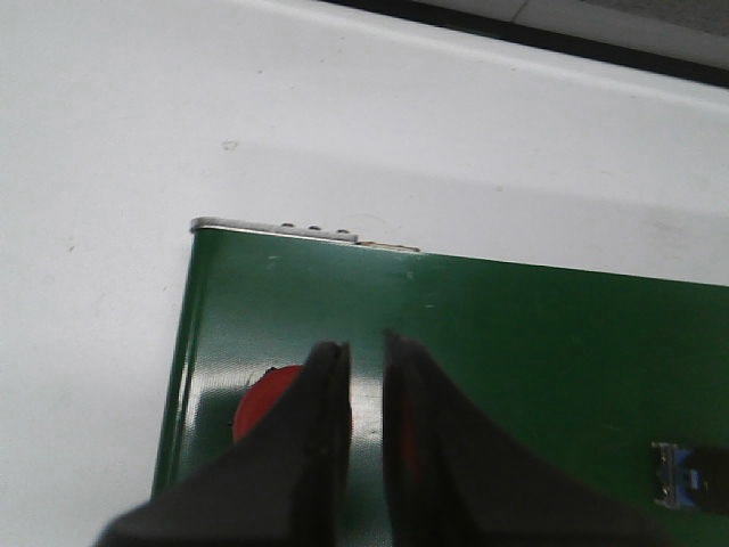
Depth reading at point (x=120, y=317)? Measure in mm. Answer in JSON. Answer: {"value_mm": 309}
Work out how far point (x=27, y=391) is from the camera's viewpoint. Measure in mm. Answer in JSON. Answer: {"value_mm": 291}
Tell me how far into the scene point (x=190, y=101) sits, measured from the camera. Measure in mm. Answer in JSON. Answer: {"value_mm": 347}
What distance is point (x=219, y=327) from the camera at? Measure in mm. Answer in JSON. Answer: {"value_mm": 252}
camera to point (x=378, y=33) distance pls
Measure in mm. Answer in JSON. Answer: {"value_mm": 387}
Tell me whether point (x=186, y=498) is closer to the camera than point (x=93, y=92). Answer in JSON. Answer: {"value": true}
